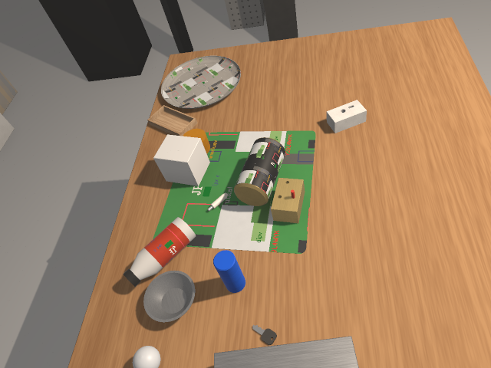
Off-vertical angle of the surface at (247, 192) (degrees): 0
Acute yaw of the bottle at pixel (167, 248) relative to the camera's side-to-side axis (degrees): 46
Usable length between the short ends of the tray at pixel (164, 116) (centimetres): 10.3
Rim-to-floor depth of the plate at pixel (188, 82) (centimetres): 1.3
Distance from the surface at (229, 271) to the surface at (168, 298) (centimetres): 14.0
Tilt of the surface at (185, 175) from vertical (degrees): 0
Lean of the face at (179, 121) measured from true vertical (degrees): 89
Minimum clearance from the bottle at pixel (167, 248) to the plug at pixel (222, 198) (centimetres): 5.5
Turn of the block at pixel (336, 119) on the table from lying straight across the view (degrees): 19
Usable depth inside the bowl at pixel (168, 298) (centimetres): 2.2
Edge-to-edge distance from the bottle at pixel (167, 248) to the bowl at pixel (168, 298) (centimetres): 1.0
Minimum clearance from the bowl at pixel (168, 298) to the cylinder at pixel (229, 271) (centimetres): 4.6
